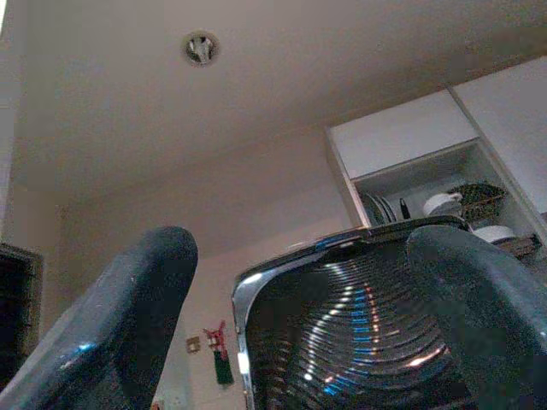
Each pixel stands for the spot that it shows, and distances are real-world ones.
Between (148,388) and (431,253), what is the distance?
73 mm

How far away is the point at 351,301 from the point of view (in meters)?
0.599

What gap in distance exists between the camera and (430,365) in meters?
0.516

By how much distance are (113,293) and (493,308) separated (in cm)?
7.2

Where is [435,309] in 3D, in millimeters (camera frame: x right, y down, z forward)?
(41, 27, 90)

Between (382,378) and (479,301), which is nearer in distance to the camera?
(479,301)

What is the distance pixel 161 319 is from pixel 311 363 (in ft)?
1.745

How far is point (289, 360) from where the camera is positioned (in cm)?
56.2

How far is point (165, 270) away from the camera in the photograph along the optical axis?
79 mm

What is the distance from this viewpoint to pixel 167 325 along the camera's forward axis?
0.261 ft

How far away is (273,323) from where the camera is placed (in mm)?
609

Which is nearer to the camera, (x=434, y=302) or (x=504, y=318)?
(x=504, y=318)

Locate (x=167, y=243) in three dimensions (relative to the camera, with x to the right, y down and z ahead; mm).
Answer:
(-27, 9, 84)

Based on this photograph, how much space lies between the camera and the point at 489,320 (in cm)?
6.8

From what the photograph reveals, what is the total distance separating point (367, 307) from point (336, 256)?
114 mm

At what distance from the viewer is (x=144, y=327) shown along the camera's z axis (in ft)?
0.221

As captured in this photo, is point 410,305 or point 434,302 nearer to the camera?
point 434,302

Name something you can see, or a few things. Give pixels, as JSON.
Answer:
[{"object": "open white wall cabinet", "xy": [426, 180]}]
